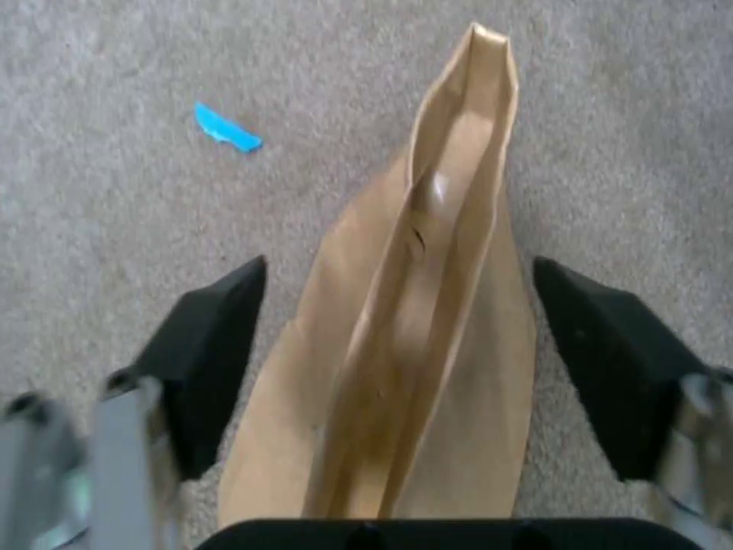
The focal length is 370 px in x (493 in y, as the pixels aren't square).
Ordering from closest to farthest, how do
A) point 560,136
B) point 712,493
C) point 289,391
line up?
1. point 712,493
2. point 289,391
3. point 560,136

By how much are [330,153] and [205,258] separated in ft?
0.243

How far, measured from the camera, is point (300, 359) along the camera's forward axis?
0.162 metres

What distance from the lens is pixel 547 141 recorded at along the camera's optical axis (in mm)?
192

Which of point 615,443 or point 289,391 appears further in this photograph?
point 289,391

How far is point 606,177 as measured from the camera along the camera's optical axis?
7.35 inches

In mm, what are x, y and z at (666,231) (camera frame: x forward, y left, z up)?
(179, -144, 14)

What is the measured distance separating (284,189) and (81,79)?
5.25 inches

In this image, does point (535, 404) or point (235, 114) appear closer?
point (535, 404)

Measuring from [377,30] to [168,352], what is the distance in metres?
0.181

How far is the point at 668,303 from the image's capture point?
171 millimetres

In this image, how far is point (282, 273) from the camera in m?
0.179

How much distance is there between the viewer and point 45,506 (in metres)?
0.061

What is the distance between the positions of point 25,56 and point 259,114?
0.146 metres

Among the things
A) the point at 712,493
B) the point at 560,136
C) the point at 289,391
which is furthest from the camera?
the point at 560,136

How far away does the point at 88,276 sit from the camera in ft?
0.596

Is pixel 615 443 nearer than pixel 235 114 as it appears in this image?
Yes

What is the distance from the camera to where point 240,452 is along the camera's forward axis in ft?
0.511

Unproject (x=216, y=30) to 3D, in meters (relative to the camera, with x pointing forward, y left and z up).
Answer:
(0.216, 0.089, 0.105)

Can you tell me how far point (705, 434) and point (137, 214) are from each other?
0.729ft

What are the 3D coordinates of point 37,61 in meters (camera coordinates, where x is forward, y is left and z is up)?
(0.215, 0.194, 0.092)

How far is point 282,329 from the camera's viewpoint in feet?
0.564

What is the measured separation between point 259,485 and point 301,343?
0.046m
